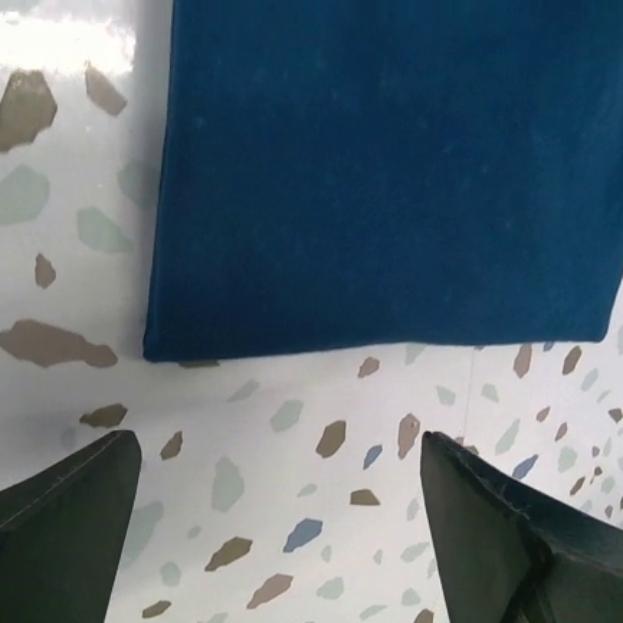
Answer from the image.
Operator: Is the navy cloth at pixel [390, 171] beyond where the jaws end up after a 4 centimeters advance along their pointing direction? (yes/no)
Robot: Yes
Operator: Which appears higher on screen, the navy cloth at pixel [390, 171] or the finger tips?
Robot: In the image, the navy cloth at pixel [390, 171] appears higher than the finger tips.
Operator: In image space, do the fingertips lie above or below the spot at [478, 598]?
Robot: The fingertips appear above the spot at [478, 598] in the camera image.
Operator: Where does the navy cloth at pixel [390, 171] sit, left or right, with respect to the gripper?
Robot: Should be right.
